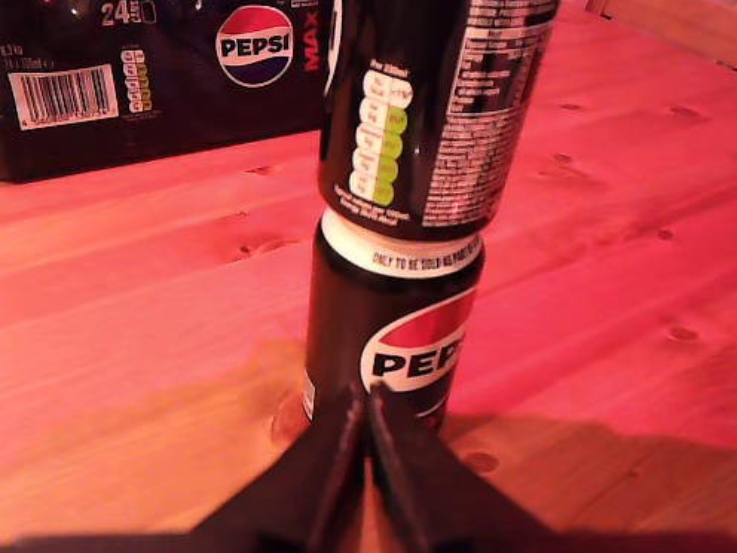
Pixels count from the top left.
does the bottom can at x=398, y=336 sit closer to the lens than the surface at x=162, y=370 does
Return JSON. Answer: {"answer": true}
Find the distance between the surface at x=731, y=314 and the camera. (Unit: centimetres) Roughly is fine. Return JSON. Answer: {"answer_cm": 41}
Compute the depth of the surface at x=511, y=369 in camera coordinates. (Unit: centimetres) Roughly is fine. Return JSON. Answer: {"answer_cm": 35}
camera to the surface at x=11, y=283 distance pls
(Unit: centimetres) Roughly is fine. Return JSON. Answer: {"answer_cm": 36}
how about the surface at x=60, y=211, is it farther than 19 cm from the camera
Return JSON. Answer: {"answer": true}
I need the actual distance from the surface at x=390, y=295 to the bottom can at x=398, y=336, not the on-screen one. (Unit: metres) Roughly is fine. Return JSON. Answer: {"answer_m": 0.02}
